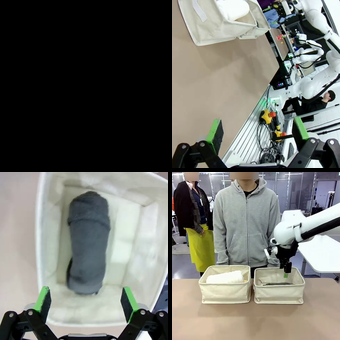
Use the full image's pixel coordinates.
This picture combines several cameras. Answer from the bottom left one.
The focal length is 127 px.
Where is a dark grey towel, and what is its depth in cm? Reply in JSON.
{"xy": [88, 252], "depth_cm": 22.4}
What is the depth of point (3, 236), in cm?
26.1
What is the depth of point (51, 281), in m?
0.287
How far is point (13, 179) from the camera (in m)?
0.213
